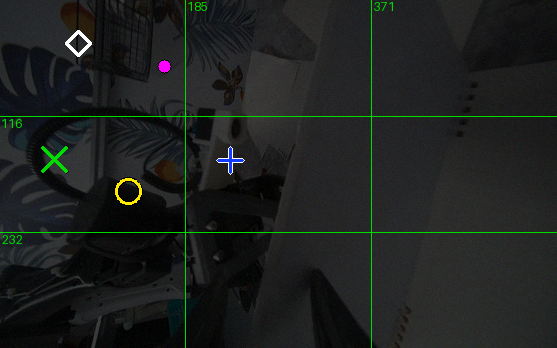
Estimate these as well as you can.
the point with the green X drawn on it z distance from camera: 0.515 m
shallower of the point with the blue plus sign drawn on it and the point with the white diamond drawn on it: The point with the blue plus sign drawn on it
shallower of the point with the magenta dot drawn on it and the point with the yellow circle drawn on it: The point with the yellow circle drawn on it
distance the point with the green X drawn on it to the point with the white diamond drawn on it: 0.287 m
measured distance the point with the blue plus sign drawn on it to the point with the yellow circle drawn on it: 0.100 m
